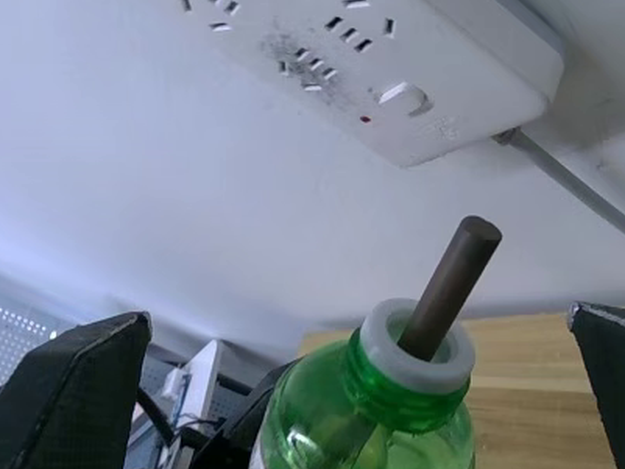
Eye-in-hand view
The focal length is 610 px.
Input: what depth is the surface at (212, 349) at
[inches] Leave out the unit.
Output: 37.6
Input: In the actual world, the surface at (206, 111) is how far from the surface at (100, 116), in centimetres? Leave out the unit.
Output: 9.4
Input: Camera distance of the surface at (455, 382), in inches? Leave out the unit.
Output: 4.5
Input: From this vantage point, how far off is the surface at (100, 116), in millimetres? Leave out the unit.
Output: 395
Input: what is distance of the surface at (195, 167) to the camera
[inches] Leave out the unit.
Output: 16.5
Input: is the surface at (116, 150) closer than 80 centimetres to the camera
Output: yes
